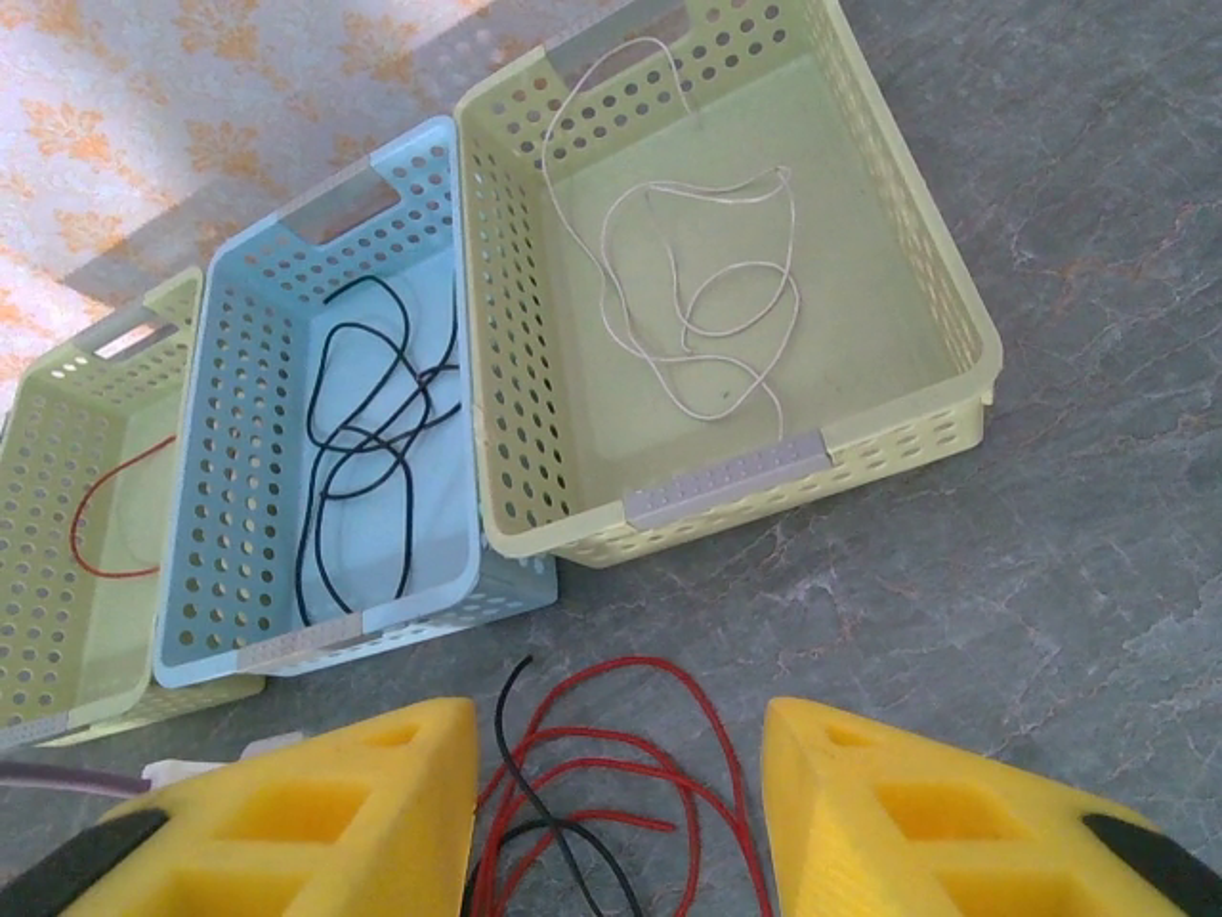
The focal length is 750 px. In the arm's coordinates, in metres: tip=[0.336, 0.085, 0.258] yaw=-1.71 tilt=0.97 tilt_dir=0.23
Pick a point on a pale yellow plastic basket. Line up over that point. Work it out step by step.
Pale yellow plastic basket: pixel (600, 476)
Going straight down, the gripper lands at: (912, 772)
Gap right in the image ≈ -0.135 m
Gap up in the image ≈ 0.146 m
Image right, in the arm's axes = (cos(yaw), sin(yaw)) = (cos(-1.71), sin(-1.71)) = (-0.139, -0.990)
Image up, in the arm's axes = (-sin(yaw), cos(yaw)) = (0.990, -0.139)
Move = gap right · image right + gap up · image up = -0.135 · (-0.139, -0.990) + 0.146 · (0.990, -0.139) = (0.163, 0.113) m
New position = tip + move = (0.336, 0.085) + (0.163, 0.113) = (0.499, 0.198) m
Length of the move = √(0.163² + 0.113²) = 0.198 m
Lined up to begin with (within 0.02 m)? 0.198 ≥ 0.02, so no
